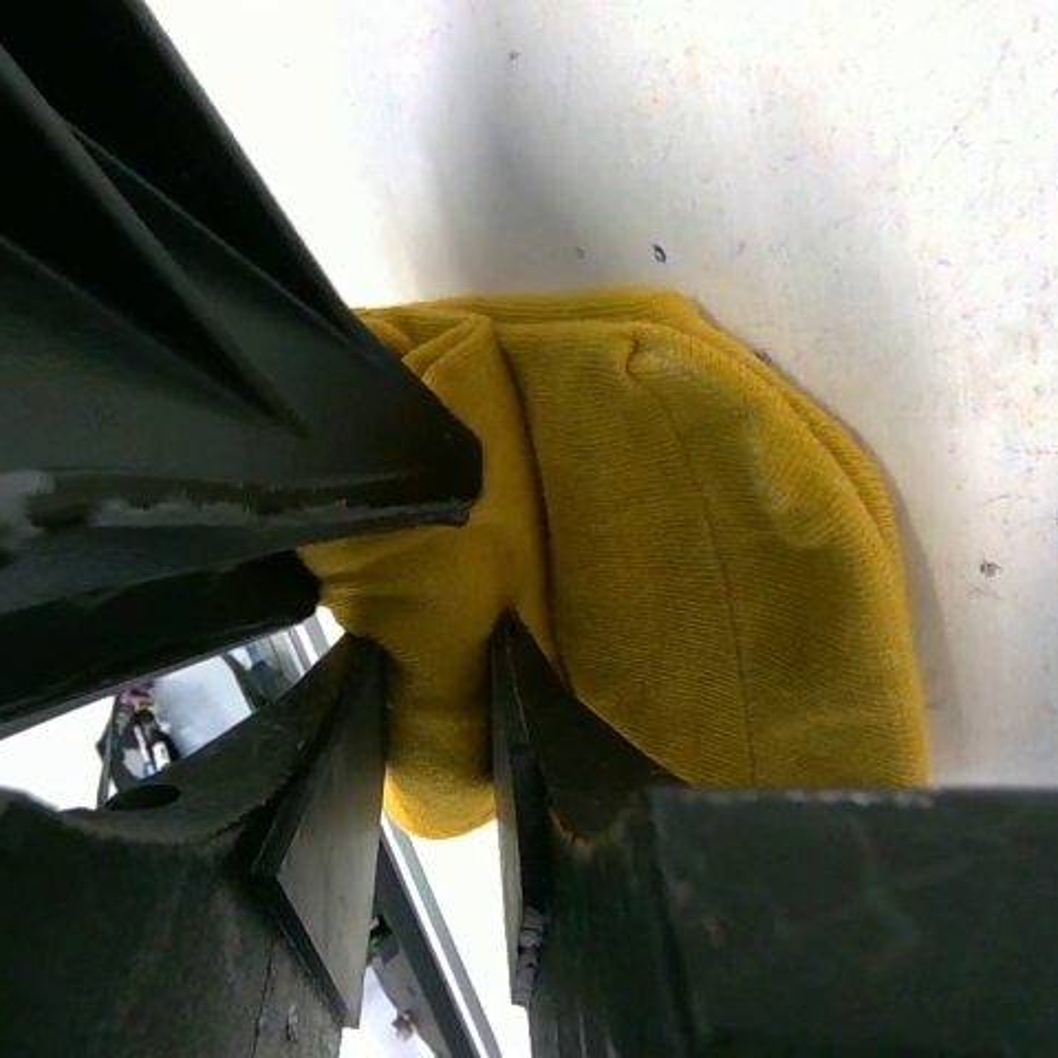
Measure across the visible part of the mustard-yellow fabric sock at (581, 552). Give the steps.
Real span: about 7.6 cm
Endpoints: (323, 582), (893, 518)
Span in pixels = sqrt((893 - 323)^2 + (582 - 518)^2) = 574 px
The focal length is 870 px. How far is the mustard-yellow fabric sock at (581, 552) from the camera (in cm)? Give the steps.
Distance = focal length * real span / span in pixels = 870 * 7.6 / 574 = 11.5 cm
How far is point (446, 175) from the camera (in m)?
0.125
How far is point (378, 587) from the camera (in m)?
0.125
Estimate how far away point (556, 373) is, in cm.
11.6
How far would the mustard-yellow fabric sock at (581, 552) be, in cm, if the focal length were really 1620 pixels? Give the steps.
Distance = focal length * real span / span in pixels = 1620 * 7.6 / 574 = 21.4 cm
